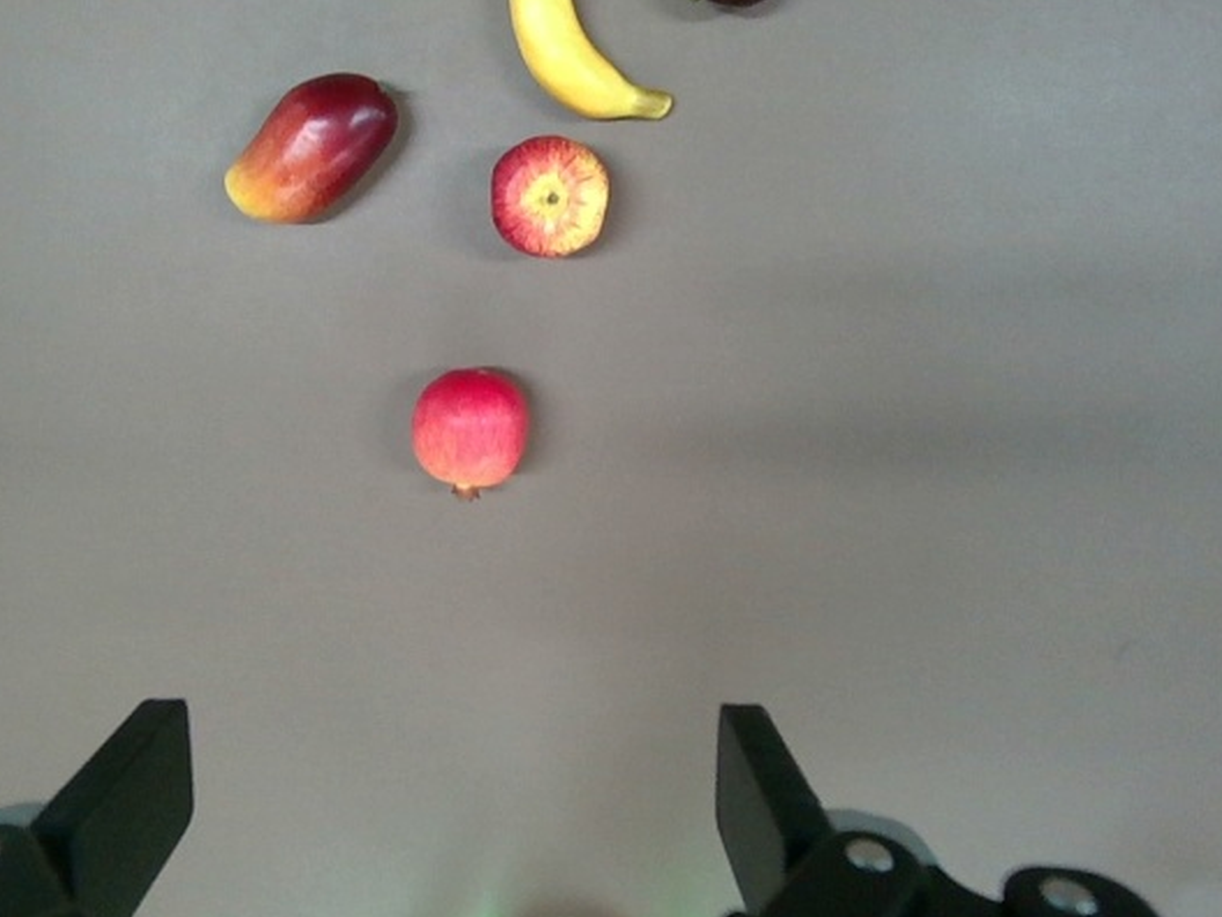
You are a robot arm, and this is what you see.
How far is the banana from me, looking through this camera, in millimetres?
Roughly 541 millimeters.
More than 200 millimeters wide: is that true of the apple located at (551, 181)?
No
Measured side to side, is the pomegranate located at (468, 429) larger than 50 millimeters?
Yes
